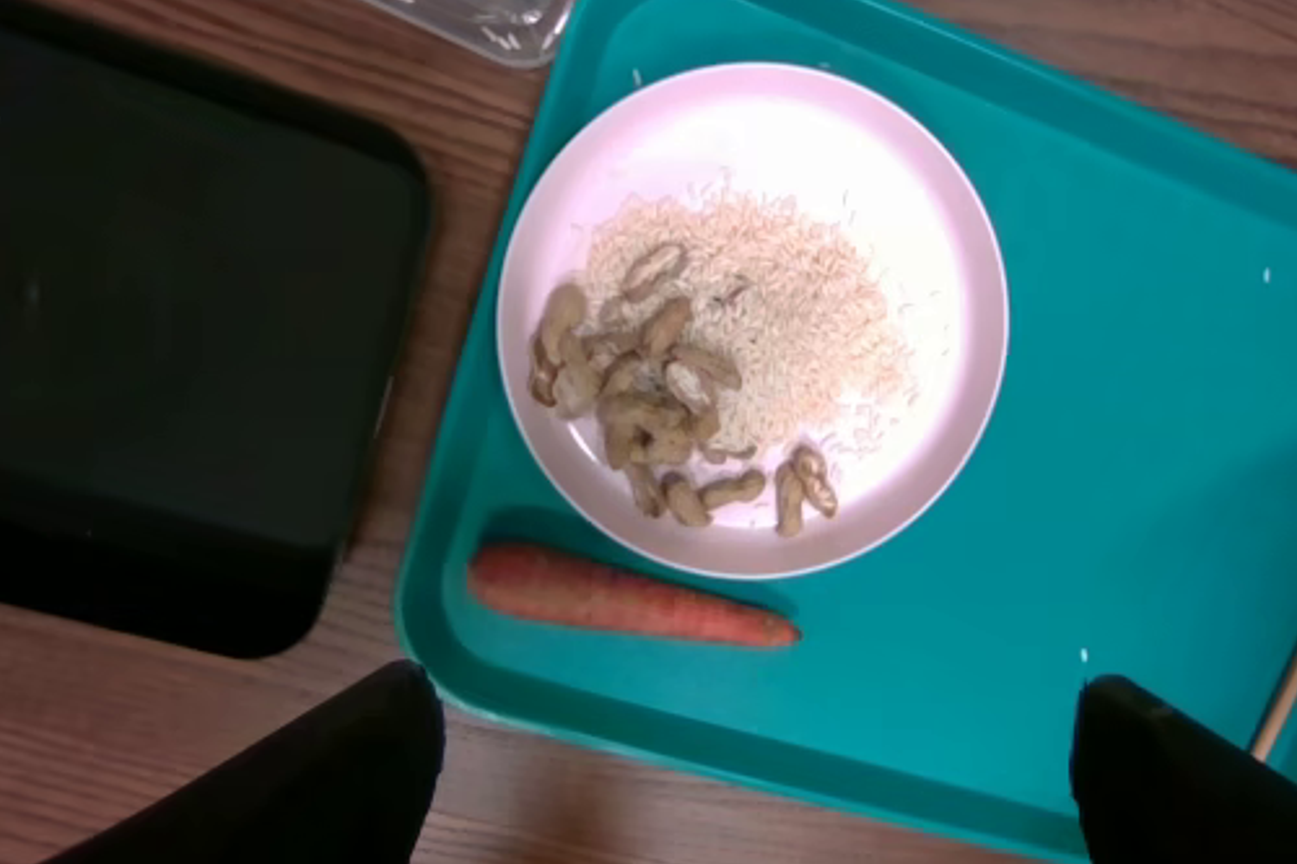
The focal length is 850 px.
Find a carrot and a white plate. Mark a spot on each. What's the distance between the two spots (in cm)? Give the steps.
Carrot: at (535, 585), depth ≈ 30.5 cm
White plate: at (771, 131), depth ≈ 30.7 cm
Gap in the image plane ≈ 18.6 cm
Depth gap = 30.7 − 30.5 = 0.2 cm
Total distance = √(gap in the image plane² + depth gap²) = √(18.6² + 0.2²) = 18.6 cm
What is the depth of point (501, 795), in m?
0.345
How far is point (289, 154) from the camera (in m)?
0.293
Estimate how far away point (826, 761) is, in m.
0.356
